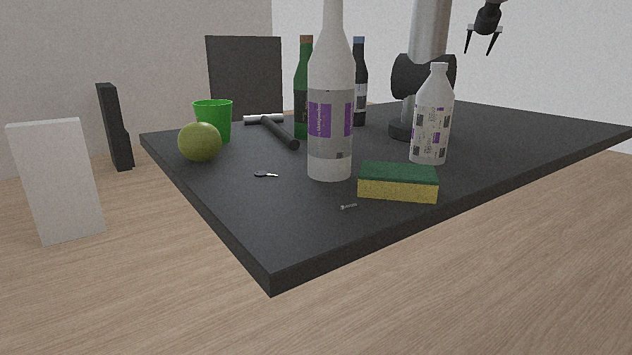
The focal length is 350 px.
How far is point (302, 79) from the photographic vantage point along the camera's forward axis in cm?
77.1

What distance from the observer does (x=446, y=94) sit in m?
0.615

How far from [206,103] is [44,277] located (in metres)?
1.625

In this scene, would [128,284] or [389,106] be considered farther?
[128,284]

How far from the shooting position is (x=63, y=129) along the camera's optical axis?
189.1cm

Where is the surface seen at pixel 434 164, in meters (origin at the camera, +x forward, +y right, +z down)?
(0.660, 0.226, -0.025)

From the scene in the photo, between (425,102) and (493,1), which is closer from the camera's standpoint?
(425,102)

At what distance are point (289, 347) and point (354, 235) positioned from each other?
113.6 cm

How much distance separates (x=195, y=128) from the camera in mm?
632

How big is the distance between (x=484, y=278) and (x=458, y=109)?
3.342ft

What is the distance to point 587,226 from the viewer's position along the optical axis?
2.298m

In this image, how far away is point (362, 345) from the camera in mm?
1383

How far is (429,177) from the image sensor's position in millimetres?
504

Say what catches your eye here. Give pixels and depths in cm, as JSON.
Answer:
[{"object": "hammer", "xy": [273, 127], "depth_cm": 84.4}, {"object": "bottle", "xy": [432, 117], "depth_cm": 62.8}, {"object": "sponge", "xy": [398, 182], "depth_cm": 49.8}, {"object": "cup", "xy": [216, 115], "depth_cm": 74.2}]

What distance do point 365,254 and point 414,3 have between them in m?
0.581

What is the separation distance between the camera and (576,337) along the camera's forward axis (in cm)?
142.9

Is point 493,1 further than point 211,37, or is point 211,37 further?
point 211,37

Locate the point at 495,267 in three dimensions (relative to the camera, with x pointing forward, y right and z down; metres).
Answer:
(1.871, 0.969, 0.485)
